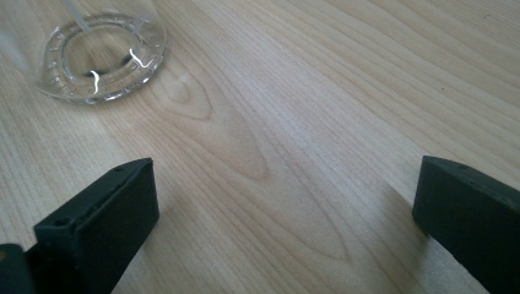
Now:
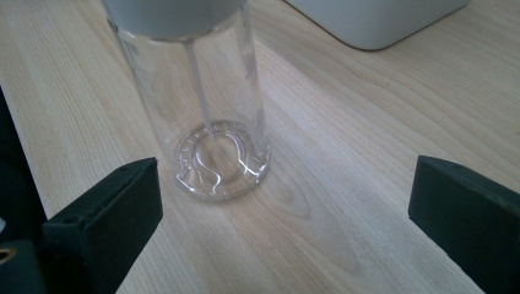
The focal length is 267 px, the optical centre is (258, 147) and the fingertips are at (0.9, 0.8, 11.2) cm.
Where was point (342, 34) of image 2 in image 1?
out of view
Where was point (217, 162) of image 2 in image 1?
[95, 58]
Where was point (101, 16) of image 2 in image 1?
out of view
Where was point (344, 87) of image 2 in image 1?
out of view
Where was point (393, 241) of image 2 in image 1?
[316, 142]
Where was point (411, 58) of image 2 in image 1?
out of view
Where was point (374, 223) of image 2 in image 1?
[294, 122]
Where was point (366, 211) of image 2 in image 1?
[285, 108]
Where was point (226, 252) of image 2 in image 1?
[93, 165]
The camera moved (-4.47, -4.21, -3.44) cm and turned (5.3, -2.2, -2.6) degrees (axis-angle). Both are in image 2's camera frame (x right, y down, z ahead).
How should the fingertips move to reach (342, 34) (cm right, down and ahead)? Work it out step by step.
In image 1: out of view, so can't triangulate
Estimated depth ~ 22.5 cm
Right of the camera = (x - centre x) * depth / focal length = (342 - 258) * 22.5 / 267 = 7.1 cm
Down from the camera = (y - centre y) * depth / focal length = (34 - 147) * 22.5 / 267 = -9.5 cm
From the fingertips = (right, down, depth) - fingertips = (7.1, -9.5, 22.5) - (0.9, 0.8, 11.2) = (6.2, -10.3, 11.3) cm
Between the fingers? no
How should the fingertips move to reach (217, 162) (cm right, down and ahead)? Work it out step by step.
In image 1: (95, 58)
Lens distortion: small
Without the rotation = (95, 58) rotated by (-5.3, 2.2, 2.6) degrees = (116, 80)
Shift in x = 116 - 217 = -101 px
Pixels from centre = 116 - 258 = -142 px
Depth = (focal length * move right - pixels from centre * move ahead) / shift = (267 * (-4.47) - (-142) * (-3.44)) / (-101) = (-1193.49 - 488.48) / (-101) = -1681.97 / (-101) = 16.7 cm
Right of the camera = (x - centre x) * depth / focal length = (217 - 258) * 16.7 / 267 = -2.6 cm
Down from the camera = (y - centre y) * depth / focal length = (162 - 147) * 16.7 / 267 = 0.9 cm
From the fingertips = (right, down, depth) - fingertips = (-2.6, 0.9, 16.7) - (0.9, 0.8, 11.2) = (-3.5, 0.1, 5.5) cm
Between the fingers? no
